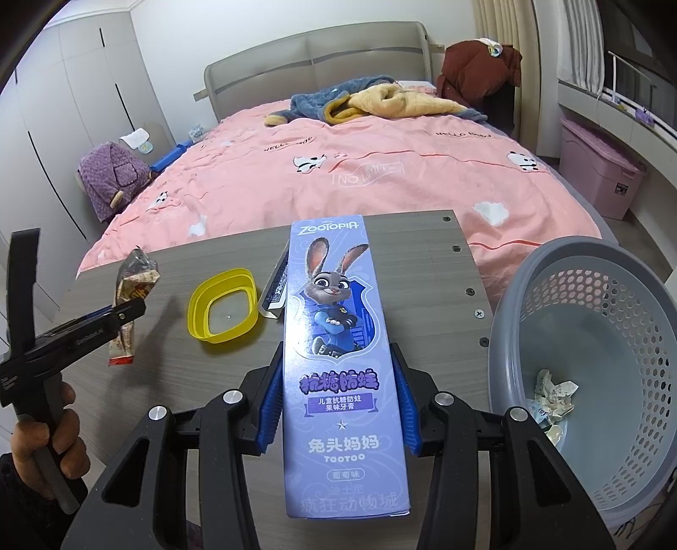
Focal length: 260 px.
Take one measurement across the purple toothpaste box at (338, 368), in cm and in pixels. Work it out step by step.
Real size ≈ 4.2 cm
Opposite edges: (283, 373), (391, 364)
Size in pixels = sqrt((391 - 283)^2 + (373 - 364)^2) = 108 px
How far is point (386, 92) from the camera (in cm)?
78.1
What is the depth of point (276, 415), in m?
0.084
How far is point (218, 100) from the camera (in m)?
1.654
